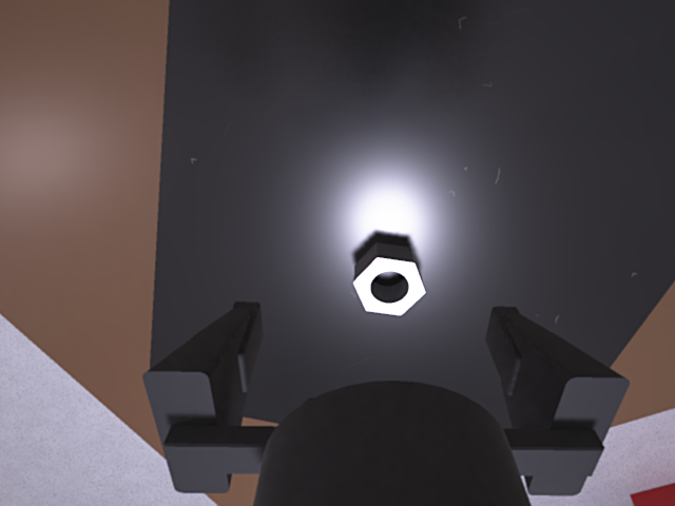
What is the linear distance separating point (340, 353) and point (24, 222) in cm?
22.1

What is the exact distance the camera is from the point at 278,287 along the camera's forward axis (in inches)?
11.55

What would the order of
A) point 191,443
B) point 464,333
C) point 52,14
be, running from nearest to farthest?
point 191,443 → point 52,14 → point 464,333

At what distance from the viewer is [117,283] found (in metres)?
0.30

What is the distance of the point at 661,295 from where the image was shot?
0.28 metres

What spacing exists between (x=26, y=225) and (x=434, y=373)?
29.2 centimetres

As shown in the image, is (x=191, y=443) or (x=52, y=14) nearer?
(x=191, y=443)

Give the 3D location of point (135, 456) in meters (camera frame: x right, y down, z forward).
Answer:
(-0.665, 0.676, 1.476)

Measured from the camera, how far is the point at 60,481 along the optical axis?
5.110ft

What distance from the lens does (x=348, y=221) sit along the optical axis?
26.7 centimetres

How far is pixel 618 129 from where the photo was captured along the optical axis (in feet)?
0.76

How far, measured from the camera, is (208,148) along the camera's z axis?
9.83 inches

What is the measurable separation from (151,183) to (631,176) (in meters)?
0.28

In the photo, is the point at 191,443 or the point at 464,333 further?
the point at 464,333

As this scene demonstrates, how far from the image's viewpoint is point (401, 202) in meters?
0.26

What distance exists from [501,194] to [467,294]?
7.3 centimetres

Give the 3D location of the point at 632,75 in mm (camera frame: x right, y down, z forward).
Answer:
(153, -92, 218)
